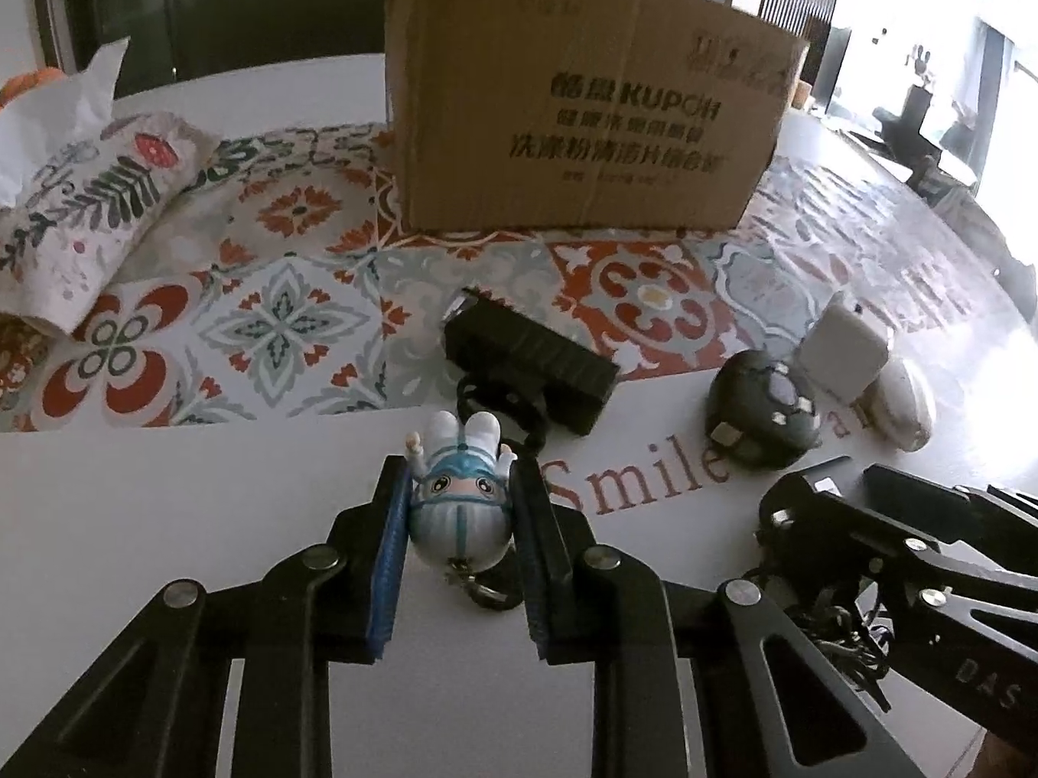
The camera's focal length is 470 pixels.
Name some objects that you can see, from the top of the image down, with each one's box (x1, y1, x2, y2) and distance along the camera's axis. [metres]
1. white plastic cube: [795, 291, 893, 404]; 0.174 m
2. black round device: [706, 350, 820, 469]; 0.153 m

